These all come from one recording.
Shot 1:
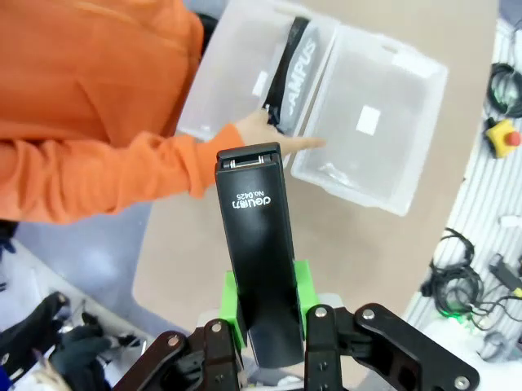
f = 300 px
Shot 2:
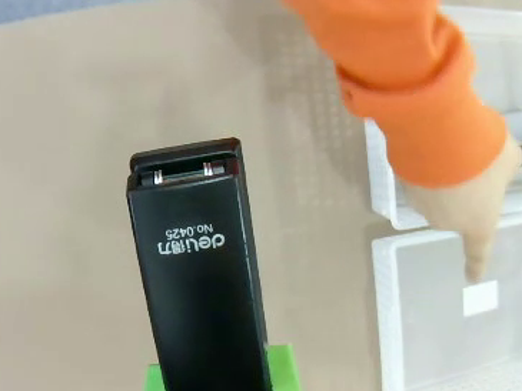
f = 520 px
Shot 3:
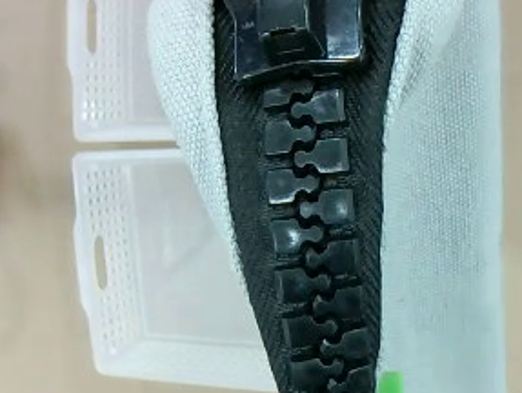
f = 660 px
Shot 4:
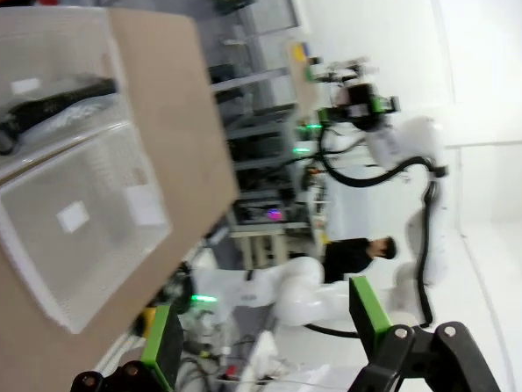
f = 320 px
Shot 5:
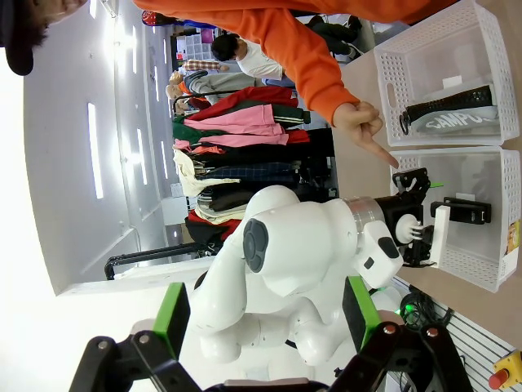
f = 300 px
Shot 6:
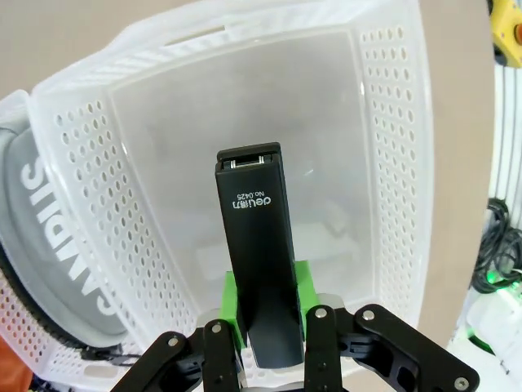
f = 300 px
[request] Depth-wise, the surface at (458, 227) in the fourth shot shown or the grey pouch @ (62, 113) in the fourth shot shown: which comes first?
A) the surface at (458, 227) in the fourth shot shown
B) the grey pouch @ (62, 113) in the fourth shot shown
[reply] B) the grey pouch @ (62, 113) in the fourth shot shown
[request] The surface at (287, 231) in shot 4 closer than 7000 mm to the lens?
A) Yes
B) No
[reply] A) Yes
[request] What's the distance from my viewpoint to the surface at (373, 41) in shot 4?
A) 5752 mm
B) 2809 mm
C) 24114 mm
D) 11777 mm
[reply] B) 2809 mm
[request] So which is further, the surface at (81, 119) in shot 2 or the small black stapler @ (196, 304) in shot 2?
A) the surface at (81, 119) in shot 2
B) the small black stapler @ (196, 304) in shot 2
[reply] A) the surface at (81, 119) in shot 2
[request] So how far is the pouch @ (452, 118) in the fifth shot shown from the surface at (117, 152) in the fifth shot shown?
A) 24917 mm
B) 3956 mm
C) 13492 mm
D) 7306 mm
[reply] B) 3956 mm
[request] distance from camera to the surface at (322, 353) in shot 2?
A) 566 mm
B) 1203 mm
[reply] A) 566 mm
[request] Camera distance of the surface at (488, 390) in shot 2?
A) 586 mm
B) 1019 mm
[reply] A) 586 mm
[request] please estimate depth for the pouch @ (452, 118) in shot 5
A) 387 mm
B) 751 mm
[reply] A) 387 mm
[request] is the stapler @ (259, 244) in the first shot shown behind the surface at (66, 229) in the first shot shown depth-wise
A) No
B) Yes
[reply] A) No
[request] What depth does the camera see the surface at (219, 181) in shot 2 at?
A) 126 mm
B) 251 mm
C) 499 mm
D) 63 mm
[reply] A) 126 mm
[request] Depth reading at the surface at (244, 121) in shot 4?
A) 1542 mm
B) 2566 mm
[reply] B) 2566 mm
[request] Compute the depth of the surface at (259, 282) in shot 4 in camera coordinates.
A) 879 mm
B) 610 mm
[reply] A) 879 mm
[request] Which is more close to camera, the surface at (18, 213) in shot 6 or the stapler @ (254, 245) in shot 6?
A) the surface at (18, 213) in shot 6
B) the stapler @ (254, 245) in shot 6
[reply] B) the stapler @ (254, 245) in shot 6
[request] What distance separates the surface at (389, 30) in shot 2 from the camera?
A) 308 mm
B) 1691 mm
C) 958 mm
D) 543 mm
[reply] A) 308 mm
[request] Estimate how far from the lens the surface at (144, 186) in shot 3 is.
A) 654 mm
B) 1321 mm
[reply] A) 654 mm
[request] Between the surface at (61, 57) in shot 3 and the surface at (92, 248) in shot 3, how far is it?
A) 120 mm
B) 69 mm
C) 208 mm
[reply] C) 208 mm
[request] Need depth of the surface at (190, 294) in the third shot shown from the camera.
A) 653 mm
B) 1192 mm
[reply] A) 653 mm
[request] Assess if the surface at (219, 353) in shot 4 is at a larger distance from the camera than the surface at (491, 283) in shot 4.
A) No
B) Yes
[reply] A) No
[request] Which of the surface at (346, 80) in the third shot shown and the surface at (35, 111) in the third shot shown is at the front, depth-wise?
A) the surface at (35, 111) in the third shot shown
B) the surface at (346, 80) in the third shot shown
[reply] B) the surface at (346, 80) in the third shot shown
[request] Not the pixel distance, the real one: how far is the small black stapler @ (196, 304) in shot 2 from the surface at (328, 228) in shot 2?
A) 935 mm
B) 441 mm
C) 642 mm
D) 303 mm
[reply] B) 441 mm
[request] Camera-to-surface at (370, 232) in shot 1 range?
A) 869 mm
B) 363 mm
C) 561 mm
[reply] C) 561 mm
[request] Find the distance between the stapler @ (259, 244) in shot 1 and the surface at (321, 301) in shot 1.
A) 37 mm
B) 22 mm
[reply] A) 37 mm
